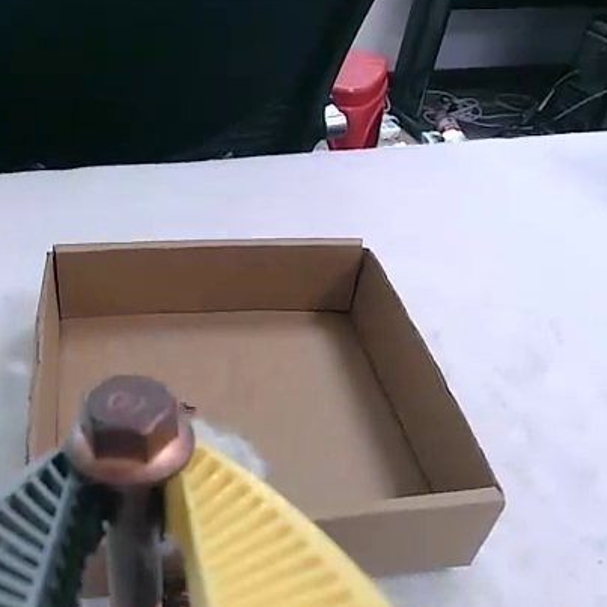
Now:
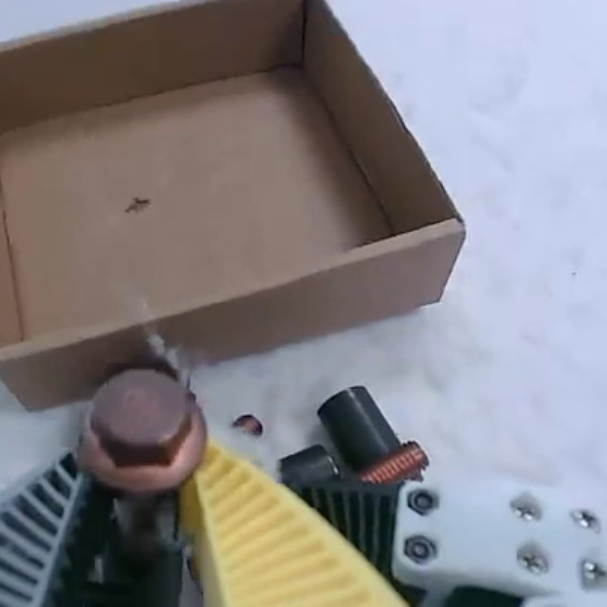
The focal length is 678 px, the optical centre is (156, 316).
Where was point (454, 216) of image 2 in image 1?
[493, 484]
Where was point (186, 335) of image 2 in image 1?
hidden
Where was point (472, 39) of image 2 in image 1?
[505, 320]
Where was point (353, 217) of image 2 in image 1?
[390, 467]
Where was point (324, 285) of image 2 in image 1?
[364, 527]
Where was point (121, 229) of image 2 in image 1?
hidden
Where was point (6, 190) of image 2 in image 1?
[63, 371]
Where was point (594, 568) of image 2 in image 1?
out of view
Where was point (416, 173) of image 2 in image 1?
[458, 436]
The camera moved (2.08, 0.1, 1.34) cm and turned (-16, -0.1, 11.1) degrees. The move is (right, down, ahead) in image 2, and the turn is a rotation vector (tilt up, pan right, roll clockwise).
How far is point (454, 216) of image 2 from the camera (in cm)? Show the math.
In image 1: (493, 484)
Lens distortion: small
With the camera's turn undone = (493, 484) rotated by (16, 0.1, -11.1) degrees = (497, 226)
Disparity in x = 497 - 454 = 43 px
Pixels from centre = 497 - 156 = 341 px
Depth = (focal length · move right - pixels from centre · move ahead) / disparity = (678 · 2.08 - 341 · 1.34) / 43 = (1410.24 - 456.94) / 43 = 953.3 / 43 = 22.2 cm
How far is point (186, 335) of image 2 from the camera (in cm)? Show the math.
In image 1: hidden, so can't triangulate
Depth ≈ 23.0 cm
